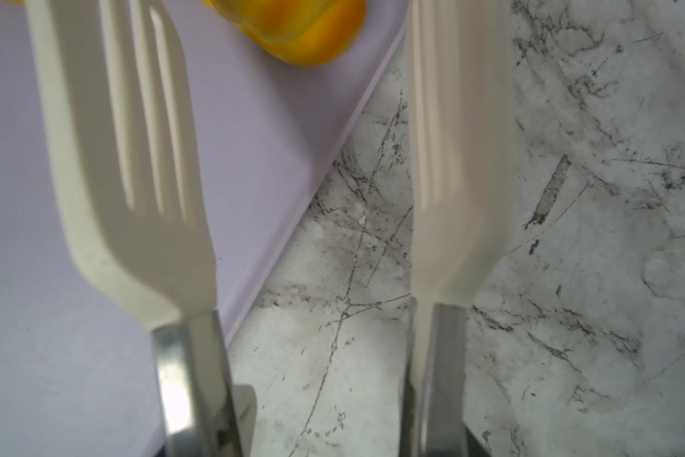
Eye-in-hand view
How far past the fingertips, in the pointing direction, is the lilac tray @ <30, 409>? About 0.7 inches.
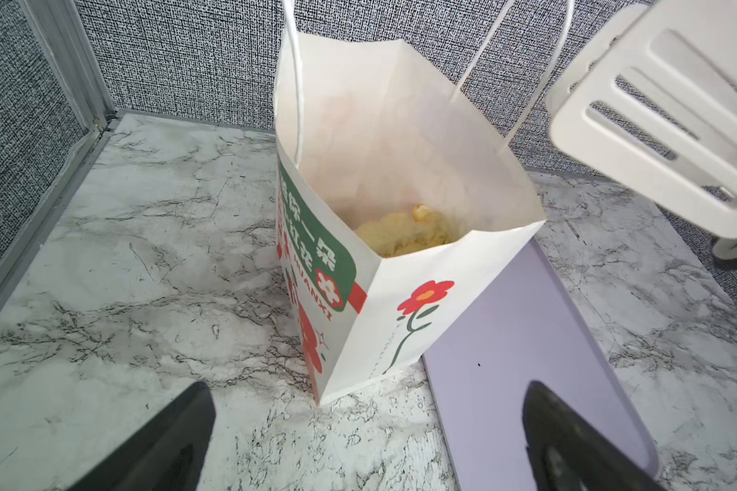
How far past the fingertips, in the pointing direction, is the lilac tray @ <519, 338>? About 9.8 inches.
